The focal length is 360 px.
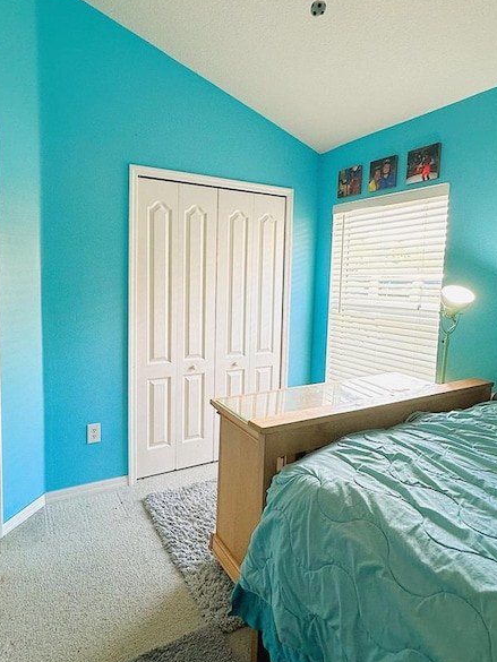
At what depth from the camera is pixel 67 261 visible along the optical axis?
2040 mm

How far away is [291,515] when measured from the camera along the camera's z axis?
1.15 metres

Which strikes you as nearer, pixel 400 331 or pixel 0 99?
pixel 0 99

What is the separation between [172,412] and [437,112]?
2558 millimetres

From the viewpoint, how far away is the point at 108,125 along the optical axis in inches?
80.7

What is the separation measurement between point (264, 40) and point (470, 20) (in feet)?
3.20

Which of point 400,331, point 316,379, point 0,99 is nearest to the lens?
point 0,99

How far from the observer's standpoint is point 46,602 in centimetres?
155

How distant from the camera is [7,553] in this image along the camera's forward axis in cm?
177

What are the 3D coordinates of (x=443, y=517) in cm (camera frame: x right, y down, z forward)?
(47, 45, 99)

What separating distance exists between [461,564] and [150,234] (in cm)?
212

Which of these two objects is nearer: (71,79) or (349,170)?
(71,79)

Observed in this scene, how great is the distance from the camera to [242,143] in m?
2.57

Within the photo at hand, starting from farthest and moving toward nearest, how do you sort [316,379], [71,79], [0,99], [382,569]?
[316,379] > [71,79] > [0,99] > [382,569]

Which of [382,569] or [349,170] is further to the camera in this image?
[349,170]

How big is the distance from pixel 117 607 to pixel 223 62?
294cm

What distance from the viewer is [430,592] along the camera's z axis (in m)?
0.83

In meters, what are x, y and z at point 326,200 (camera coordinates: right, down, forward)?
(0.62, -1.09, 2.99)

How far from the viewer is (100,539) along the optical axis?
1937 mm

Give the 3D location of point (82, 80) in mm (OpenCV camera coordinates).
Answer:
(-986, -1484, 1942)

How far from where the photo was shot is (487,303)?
7.14 feet

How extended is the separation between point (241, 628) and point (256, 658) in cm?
18

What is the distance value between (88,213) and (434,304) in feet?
7.30
